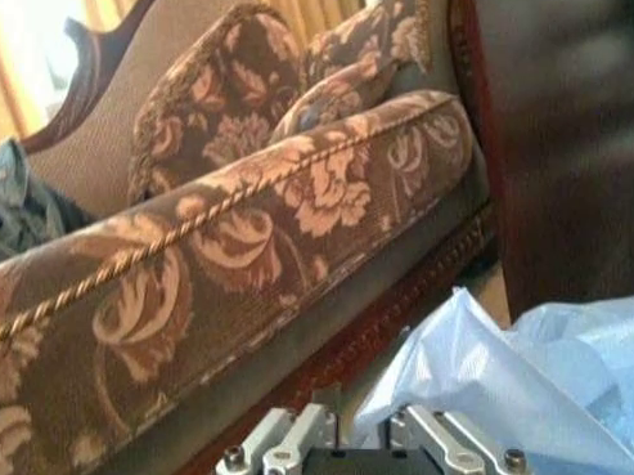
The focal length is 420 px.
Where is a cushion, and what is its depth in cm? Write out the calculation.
Location: (214, 110)
Endpoints: (129, 195), (290, 34)
Size in the image = sqrt((290 - 129)^2 + (195 - 34)^2) = 228 px
Physical size ≈ 76.3 cm
Depth = focal length * physical size / size in the image = 420 * 76.3 / 228 = 140.6 cm
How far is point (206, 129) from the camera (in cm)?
129.3
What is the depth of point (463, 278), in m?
1.27
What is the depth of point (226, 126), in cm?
133.5
